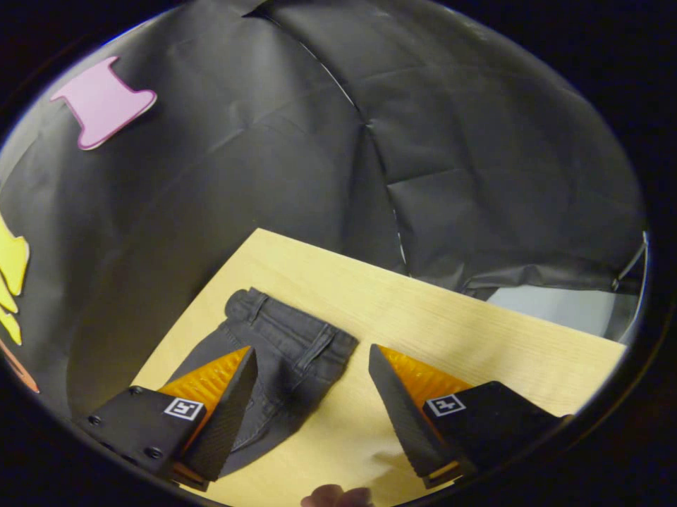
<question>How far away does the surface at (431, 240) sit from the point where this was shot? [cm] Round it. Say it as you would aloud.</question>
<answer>seventy-seven centimetres</answer>
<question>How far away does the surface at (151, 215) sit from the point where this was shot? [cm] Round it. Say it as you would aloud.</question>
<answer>twenty-nine centimetres</answer>
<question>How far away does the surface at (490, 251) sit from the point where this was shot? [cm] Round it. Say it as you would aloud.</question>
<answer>seventy-four centimetres</answer>
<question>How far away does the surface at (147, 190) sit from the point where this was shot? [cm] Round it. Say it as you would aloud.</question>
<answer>twenty-seven centimetres</answer>
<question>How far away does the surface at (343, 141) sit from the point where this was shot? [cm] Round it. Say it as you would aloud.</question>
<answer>fifty-one centimetres</answer>
